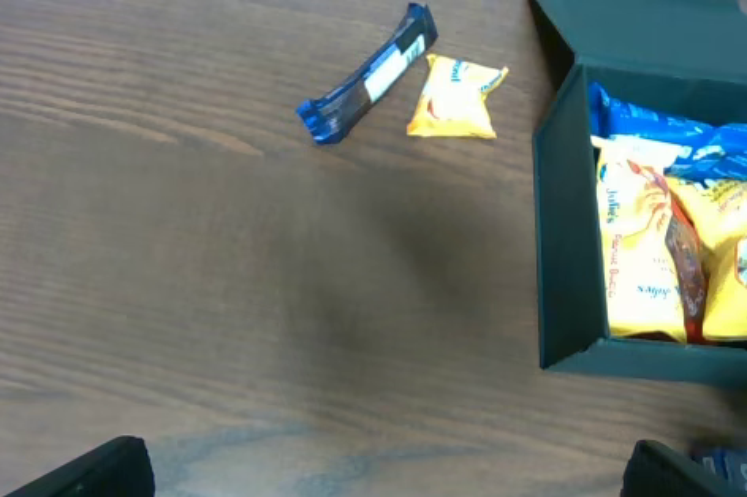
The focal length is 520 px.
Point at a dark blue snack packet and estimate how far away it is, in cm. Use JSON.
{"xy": [328, 113], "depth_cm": 35.4}
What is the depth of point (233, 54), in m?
0.40
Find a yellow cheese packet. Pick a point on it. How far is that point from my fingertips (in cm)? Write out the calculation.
Where the fingertips would meet: pixel (378, 467), depth ≈ 9.5 cm
Yellow cheese packet: pixel (451, 116), depth ≈ 36.5 cm
Forward = object depth - fingertip depth = 36.5 - 9.5 = 27.0 cm
Right of the fingertips ≈ 4.9 cm
Down from the fingertips ≈ -15.4 cm
Total distance = √(forward² + right² + down²) = √(27.0² + 4.9² + (-15.4)²) = 31.5 cm
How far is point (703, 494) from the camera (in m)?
0.07
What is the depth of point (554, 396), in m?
0.33
